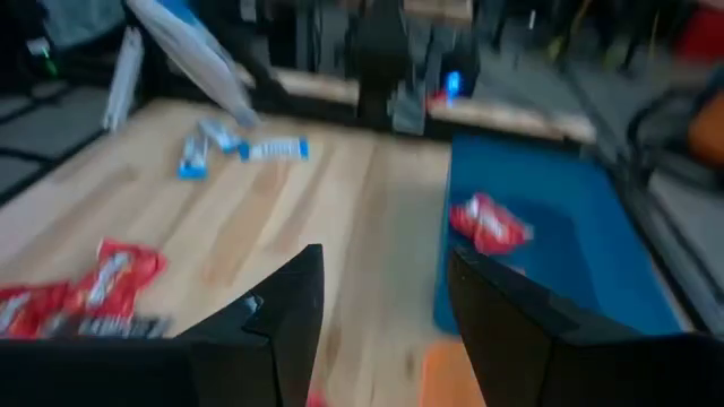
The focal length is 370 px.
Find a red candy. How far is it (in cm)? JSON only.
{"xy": [481, 219], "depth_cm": 42.3}
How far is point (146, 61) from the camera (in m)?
0.576
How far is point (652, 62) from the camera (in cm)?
366.5
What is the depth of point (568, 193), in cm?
47.7
